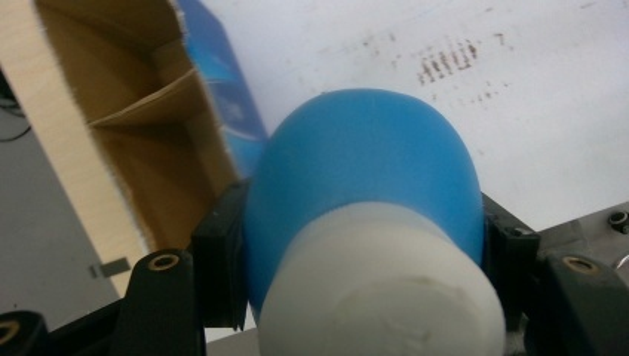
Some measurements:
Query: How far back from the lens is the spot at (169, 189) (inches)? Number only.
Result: 12.7
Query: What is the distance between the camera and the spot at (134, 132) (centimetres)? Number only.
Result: 29.7
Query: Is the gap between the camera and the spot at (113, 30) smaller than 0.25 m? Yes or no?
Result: No
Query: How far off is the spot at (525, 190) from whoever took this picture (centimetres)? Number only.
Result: 39.7
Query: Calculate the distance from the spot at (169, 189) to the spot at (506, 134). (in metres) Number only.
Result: 0.389
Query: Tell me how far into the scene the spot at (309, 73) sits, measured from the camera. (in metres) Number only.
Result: 0.390
